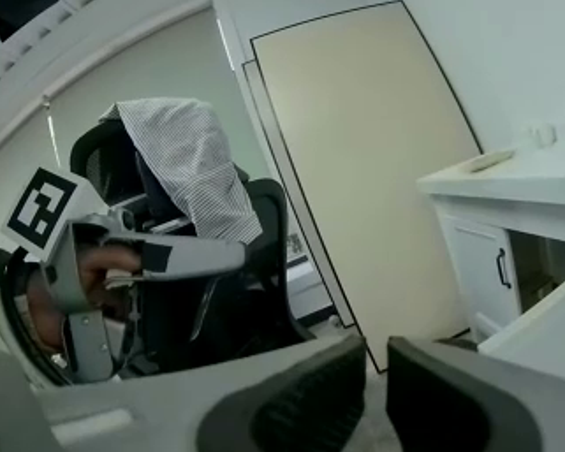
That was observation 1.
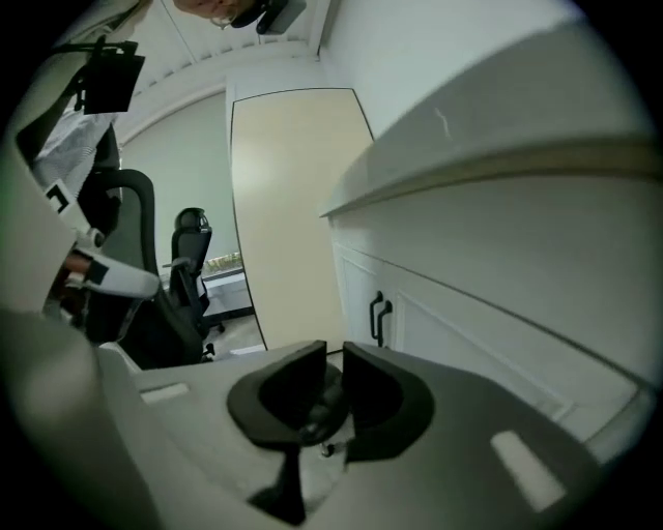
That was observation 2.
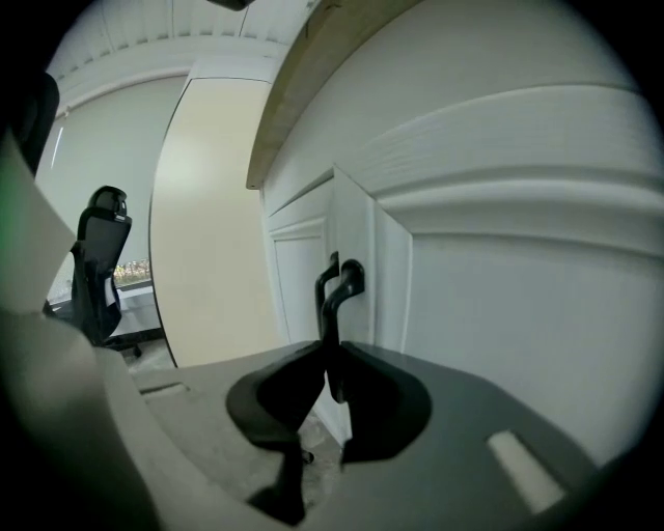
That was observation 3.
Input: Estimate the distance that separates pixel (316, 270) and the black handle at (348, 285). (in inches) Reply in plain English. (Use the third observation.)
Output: About 2.5 inches.
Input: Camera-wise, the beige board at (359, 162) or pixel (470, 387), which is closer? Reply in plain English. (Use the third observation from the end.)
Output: Pixel (470, 387) sits closer.
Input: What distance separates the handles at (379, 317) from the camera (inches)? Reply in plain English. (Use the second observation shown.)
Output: About 9.4 inches.
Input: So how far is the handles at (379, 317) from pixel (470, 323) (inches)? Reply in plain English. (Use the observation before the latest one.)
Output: I'd say 5.8 inches.
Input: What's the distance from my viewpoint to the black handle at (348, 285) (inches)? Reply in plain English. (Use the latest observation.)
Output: I'd say 3.6 inches.
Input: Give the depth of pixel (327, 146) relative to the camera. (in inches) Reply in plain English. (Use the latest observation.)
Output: It's roughly 4.4 inches from the lens.
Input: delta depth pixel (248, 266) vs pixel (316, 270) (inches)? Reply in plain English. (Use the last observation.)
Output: By about 16.4 inches.
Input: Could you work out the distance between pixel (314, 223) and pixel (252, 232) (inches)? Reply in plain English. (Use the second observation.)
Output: Straight line: 13.0 inches.
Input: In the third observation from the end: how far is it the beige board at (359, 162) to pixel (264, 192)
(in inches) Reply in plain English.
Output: Around 26.7 inches.
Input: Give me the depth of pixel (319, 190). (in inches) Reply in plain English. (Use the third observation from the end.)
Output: Somewhere near 46.4 inches.
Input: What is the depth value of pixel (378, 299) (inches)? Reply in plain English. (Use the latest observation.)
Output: Somewhere near 3.5 inches.
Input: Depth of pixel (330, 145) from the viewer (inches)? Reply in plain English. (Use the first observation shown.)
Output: Its depth is about 46.1 inches.
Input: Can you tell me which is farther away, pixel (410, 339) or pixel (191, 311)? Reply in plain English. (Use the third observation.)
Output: Pixel (191, 311) sits farther back.
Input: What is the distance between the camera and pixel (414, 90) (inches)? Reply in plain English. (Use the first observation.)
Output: 42.5 inches or so.
